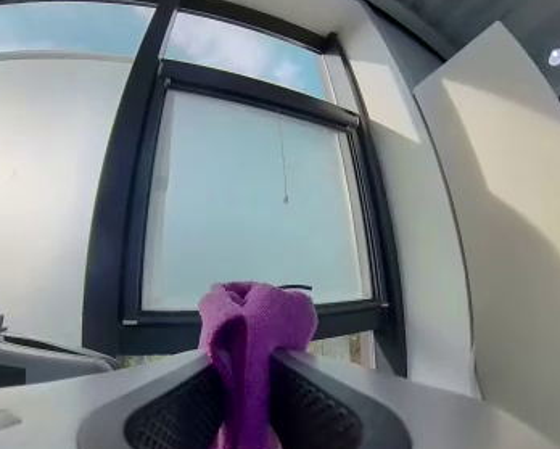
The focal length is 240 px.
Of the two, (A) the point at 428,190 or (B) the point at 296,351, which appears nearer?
(B) the point at 296,351

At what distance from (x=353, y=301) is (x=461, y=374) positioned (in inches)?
16.47

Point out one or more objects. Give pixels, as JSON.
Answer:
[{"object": "black-framed window glass", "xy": [250, 214]}]

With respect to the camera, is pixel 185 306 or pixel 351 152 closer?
pixel 185 306

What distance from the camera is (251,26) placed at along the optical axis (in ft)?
3.712

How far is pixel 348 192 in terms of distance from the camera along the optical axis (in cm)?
101.4

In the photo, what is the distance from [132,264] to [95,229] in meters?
0.119

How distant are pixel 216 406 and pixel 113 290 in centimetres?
50.6

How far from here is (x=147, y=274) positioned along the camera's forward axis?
56.7cm

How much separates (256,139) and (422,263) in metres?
0.730

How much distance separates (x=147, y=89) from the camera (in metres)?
0.622

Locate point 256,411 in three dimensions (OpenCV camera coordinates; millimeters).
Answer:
(-8, 76, 84)

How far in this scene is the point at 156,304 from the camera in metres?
0.557

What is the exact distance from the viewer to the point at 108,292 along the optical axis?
443 mm

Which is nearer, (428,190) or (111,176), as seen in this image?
(111,176)

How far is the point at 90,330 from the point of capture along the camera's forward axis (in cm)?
40.1

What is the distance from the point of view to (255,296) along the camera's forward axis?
98 millimetres

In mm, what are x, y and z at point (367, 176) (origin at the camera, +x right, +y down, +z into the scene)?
(367, -201, 989)
